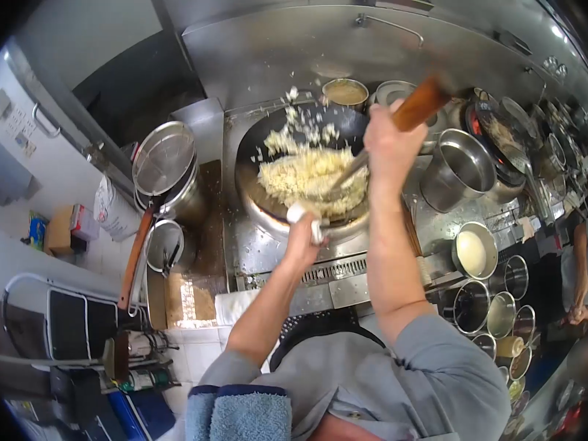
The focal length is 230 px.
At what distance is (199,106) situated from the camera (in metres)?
0.877

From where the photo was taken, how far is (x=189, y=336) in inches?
47.10

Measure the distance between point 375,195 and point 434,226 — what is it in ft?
1.776

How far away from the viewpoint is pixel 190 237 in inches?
27.05

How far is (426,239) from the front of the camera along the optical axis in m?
0.648

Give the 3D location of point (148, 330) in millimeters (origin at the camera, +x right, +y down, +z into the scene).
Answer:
(-1002, 744, 1164)

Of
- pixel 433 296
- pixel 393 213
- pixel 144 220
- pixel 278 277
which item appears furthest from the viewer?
pixel 433 296

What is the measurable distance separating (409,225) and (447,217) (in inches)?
7.33

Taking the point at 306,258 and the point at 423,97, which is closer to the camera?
the point at 423,97

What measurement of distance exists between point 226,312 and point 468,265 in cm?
72.1

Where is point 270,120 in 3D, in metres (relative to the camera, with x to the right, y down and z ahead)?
(-0.076, -0.319, 0.673)

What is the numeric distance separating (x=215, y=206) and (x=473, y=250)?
0.853 m

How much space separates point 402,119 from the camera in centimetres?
19.6

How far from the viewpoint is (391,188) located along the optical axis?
25.7cm

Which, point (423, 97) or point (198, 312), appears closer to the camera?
point (423, 97)

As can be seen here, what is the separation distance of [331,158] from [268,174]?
17.3 centimetres

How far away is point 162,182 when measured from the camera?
55.9cm

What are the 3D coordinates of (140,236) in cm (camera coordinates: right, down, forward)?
(-38.1, 3.9, 46.4)

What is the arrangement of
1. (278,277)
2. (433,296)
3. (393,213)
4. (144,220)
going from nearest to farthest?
(393,213)
(278,277)
(144,220)
(433,296)

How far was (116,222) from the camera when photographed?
128.1 cm

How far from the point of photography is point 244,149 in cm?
62.5

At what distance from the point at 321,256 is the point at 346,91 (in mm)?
712

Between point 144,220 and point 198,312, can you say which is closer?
point 144,220
